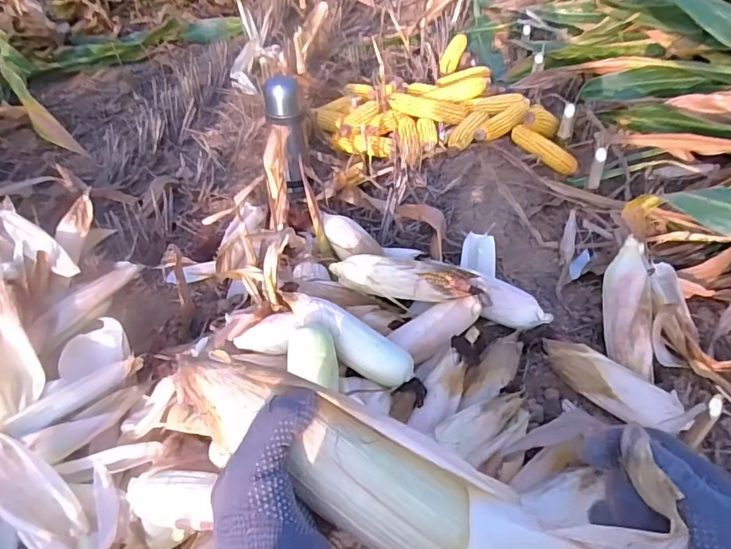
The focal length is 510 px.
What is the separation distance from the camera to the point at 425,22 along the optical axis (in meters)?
2.008

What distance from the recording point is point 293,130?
124.9cm

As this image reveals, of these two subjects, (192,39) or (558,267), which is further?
(192,39)

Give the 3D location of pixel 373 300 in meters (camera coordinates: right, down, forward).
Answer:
(0.013, 0.044, 0.872)

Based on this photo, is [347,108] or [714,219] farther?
[347,108]

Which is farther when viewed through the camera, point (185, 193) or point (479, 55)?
point (479, 55)

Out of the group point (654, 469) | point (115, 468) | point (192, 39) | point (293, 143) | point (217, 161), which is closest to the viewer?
point (654, 469)

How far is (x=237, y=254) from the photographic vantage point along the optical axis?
3.561ft

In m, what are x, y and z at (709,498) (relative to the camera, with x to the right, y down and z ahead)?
(0.163, 0.106, 0.241)

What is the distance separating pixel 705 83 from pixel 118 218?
152.3 centimetres

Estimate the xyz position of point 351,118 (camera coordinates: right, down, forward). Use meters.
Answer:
(-0.041, -0.444, 1.448)

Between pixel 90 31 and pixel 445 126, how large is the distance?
1.678m

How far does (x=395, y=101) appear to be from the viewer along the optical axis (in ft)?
4.709

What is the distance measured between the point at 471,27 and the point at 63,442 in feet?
6.875

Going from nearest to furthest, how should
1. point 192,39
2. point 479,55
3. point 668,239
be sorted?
1. point 668,239
2. point 479,55
3. point 192,39

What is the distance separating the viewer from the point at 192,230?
3.859ft

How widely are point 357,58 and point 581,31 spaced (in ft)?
2.616

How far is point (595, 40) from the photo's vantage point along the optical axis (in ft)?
5.626

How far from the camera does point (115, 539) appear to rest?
65.4 centimetres

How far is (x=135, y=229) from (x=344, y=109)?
0.731 metres

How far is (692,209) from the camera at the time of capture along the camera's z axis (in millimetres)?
1018

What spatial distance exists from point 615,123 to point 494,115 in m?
0.318

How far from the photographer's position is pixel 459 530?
0.287m
